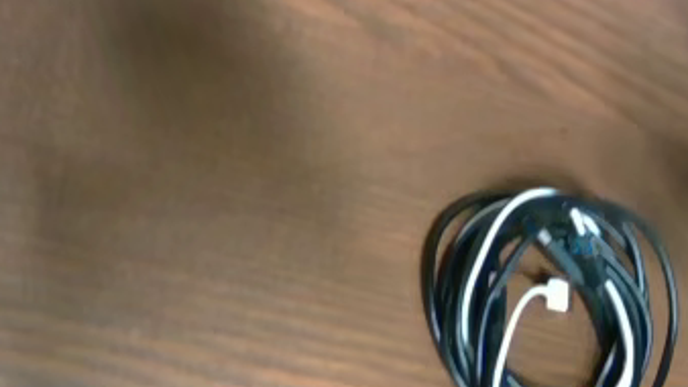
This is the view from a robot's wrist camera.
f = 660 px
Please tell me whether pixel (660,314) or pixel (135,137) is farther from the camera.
pixel (660,314)
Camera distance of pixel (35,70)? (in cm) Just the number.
26.0
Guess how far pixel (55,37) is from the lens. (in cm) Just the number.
26.6
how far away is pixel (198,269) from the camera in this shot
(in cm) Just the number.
27.0
